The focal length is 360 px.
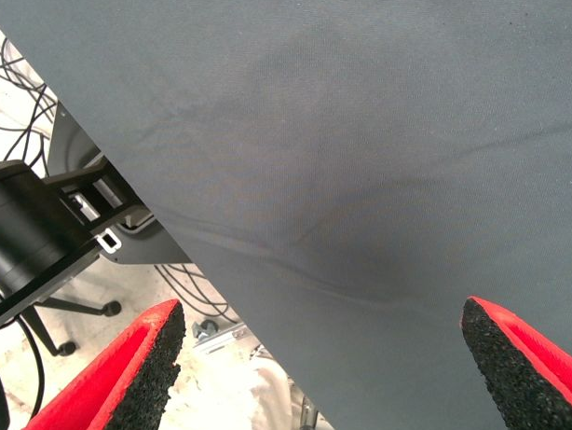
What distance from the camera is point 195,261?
10.71 inches

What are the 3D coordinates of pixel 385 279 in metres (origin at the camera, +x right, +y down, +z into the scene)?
(0.070, 0.045, 0.252)

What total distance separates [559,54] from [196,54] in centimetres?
20.0

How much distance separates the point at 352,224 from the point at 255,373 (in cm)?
123.6

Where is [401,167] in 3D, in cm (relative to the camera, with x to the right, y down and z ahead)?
(7.1, -2.9, 22.2)

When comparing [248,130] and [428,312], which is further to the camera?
[428,312]

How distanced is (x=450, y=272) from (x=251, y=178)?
150 mm

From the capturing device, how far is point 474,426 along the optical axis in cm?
28.7

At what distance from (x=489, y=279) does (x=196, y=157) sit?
0.704 feet

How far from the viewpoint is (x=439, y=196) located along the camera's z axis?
0.737ft

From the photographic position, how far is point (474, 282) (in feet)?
0.79

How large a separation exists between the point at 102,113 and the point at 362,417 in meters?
0.31

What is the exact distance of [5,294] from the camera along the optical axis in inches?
17.87

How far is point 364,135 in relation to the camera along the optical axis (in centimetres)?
21.9

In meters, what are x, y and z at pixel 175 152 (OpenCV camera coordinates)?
(-0.074, -0.042, 0.243)

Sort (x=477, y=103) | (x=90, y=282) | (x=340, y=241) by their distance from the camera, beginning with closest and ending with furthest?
1. (x=477, y=103)
2. (x=340, y=241)
3. (x=90, y=282)

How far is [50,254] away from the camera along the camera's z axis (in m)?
0.46

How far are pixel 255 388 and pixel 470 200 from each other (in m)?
1.23

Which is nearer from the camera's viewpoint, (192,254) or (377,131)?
(377,131)

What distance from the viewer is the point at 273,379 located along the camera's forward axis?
128.2 centimetres

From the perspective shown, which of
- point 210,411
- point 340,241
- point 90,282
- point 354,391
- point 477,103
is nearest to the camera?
point 477,103

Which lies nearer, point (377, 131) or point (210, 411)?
point (377, 131)

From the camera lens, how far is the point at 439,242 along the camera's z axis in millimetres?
236
